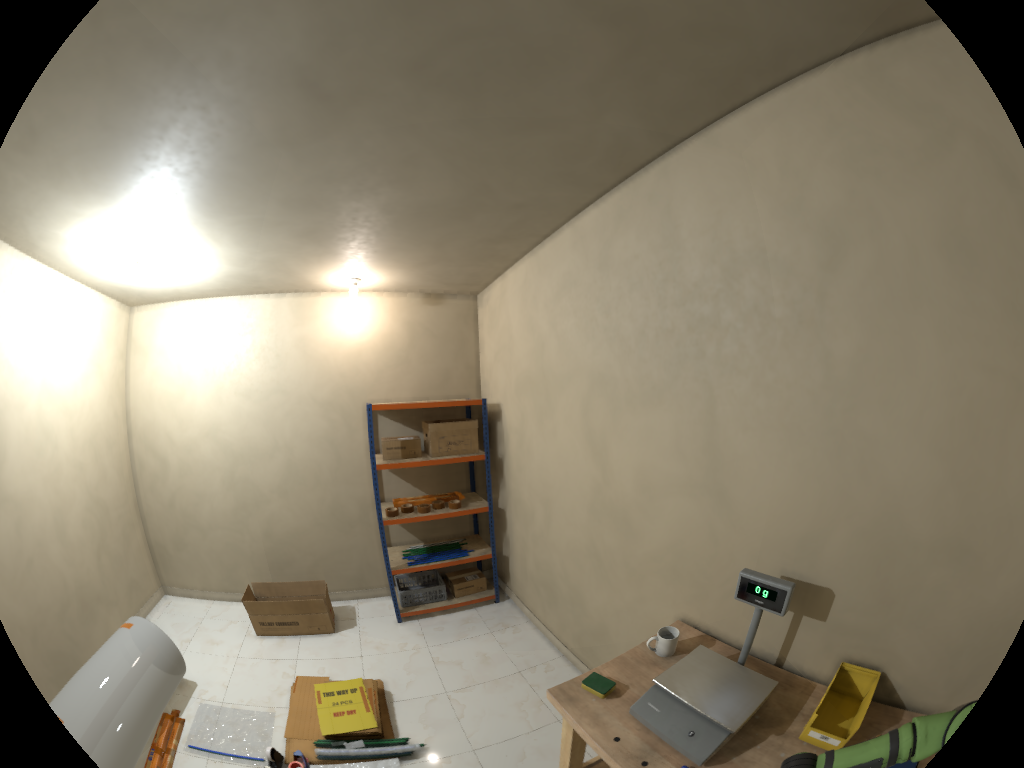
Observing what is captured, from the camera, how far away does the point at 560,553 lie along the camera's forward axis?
74.12 inches

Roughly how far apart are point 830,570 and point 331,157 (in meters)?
2.134

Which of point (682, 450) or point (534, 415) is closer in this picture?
point (682, 450)

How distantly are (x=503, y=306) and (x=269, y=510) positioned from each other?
2591 mm

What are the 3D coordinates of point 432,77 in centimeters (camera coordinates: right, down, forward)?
(-23.0, -88.7, 68.0)

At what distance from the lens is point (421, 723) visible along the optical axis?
116.5cm

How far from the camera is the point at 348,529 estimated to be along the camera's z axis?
2490 mm

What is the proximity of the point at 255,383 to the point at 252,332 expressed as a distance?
1.399ft

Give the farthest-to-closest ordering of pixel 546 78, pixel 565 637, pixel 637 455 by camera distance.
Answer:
pixel 565 637
pixel 637 455
pixel 546 78

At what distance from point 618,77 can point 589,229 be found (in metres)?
0.872

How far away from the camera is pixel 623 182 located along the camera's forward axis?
1281mm

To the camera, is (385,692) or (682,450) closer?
(682,450)

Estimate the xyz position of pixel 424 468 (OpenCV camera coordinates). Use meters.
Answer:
(-0.755, 0.729, 2.807)

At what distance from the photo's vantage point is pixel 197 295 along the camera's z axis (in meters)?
1.908

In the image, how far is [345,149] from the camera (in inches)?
36.82

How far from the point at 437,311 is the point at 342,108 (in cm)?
220.2

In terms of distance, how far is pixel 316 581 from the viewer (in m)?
2.135

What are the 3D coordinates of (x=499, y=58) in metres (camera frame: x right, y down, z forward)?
(-0.034, -0.897, 0.630)

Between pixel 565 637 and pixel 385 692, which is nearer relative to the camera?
pixel 385 692

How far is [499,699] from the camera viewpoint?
1.403 m

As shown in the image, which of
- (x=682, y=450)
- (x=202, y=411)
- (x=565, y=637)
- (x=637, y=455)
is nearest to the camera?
(x=682, y=450)

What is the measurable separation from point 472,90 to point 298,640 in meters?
3.362

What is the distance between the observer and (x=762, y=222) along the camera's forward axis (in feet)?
2.461
